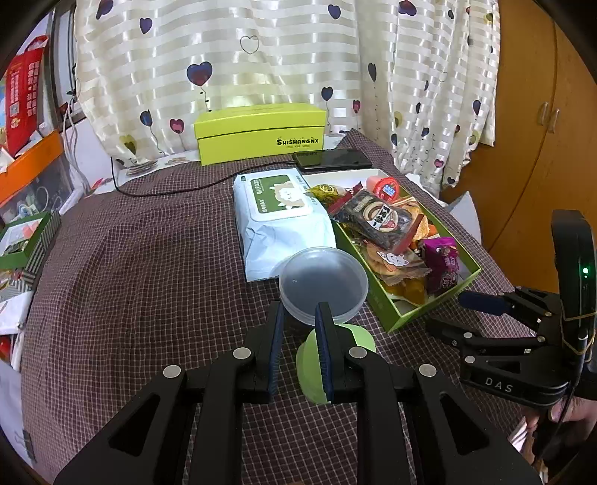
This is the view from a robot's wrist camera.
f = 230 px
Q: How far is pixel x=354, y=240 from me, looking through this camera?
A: Approximately 9.3 in.
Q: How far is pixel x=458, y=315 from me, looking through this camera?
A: Approximately 8.2 in.
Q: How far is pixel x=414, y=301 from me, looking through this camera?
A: Approximately 8.3 in.
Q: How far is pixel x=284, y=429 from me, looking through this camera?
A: Approximately 5.5 in.
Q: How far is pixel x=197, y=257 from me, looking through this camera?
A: Approximately 10.2 in.
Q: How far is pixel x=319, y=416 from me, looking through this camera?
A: Approximately 5.9 in.
